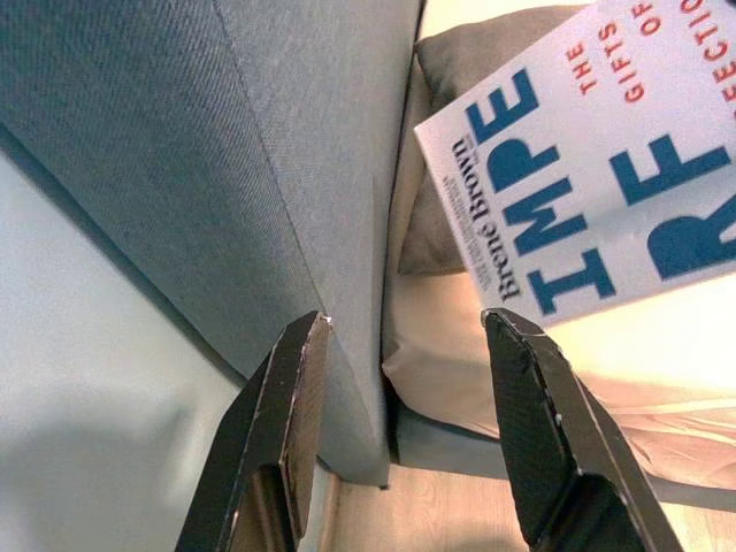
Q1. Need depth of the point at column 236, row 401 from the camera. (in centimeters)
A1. 8.0 centimeters

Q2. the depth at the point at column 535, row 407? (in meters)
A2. 0.082 meters

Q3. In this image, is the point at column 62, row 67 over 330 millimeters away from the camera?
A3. no

